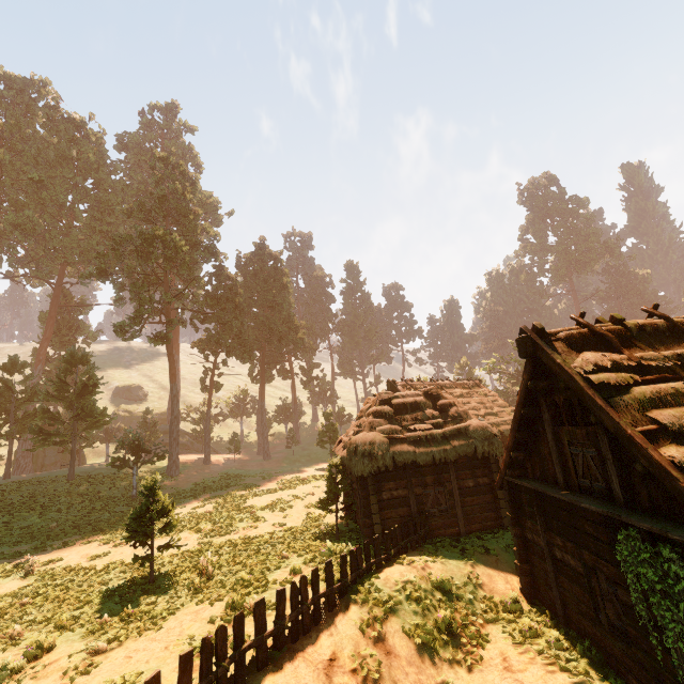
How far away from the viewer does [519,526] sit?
11.4m

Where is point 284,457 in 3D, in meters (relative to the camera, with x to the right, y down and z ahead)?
(-7.48, 15.17, 44.75)

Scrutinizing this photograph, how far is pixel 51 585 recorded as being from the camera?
42.0 feet

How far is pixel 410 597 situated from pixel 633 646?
195 inches

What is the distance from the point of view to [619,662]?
745 centimetres

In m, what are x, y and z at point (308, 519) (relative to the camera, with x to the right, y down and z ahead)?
(-1.84, 9.75, 18.73)

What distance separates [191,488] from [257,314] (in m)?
23.8

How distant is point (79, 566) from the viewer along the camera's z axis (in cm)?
1431

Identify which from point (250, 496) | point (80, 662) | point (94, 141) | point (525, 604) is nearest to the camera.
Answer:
point (80, 662)

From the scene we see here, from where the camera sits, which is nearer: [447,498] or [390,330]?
[447,498]

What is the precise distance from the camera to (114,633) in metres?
9.13

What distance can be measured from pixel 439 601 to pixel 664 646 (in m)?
5.17

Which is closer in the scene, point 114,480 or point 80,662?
point 80,662

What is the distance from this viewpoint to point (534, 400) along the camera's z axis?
10086 mm

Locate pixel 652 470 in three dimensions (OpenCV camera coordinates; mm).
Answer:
(5255, 2180, 5789)

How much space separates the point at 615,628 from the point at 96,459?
59.1 m

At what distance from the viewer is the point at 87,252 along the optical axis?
42.6m

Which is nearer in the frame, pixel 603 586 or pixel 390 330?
pixel 603 586

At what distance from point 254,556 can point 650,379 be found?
46.0 ft

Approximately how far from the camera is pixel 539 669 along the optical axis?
7.94 meters

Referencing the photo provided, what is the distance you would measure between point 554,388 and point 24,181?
208 ft

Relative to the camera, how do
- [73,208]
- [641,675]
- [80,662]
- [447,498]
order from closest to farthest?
[641,675], [80,662], [447,498], [73,208]

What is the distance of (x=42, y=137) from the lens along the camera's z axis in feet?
152
